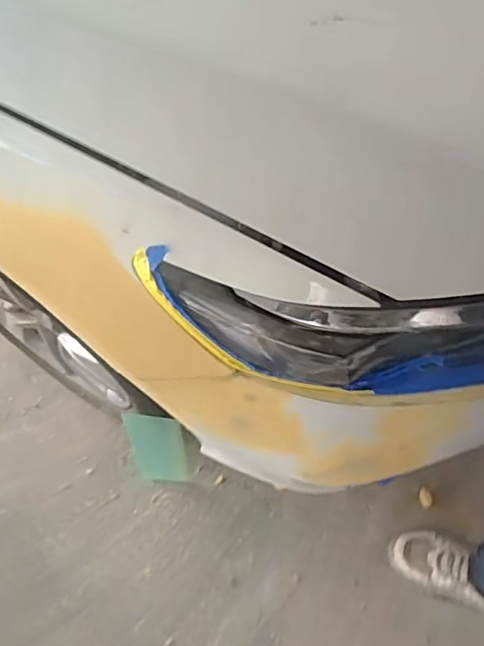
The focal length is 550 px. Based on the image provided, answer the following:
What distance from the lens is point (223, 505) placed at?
119.3 centimetres

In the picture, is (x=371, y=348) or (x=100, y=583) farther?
(x=100, y=583)

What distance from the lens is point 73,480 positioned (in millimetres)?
1204

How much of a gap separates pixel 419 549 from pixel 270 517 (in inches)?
11.34

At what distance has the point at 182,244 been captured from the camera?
21.76 inches

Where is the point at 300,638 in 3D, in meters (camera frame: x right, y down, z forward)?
(0.103, 0.570, 1.087)

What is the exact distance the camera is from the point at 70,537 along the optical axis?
3.814 feet

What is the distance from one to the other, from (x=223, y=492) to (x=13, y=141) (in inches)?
34.23

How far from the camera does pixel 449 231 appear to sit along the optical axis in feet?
1.762

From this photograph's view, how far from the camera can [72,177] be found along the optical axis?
0.556 m

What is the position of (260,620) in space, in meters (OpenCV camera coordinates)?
(0.030, 0.548, 1.101)

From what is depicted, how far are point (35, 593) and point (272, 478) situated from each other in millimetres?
545

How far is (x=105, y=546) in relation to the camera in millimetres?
1155

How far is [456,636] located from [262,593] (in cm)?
35.9

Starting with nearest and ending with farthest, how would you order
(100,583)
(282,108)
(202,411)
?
1. (282,108)
2. (202,411)
3. (100,583)

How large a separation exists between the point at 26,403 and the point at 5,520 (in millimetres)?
240

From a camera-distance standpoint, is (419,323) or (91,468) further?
(91,468)

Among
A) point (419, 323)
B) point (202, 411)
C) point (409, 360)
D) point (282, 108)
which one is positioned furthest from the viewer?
point (202, 411)

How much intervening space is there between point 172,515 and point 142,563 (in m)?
0.104

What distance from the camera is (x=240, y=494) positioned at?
1199 millimetres

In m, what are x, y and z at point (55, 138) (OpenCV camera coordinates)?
(-0.198, -0.196, 0.550)

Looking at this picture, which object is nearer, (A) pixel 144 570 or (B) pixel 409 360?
(B) pixel 409 360

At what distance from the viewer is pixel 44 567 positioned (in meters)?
1.140
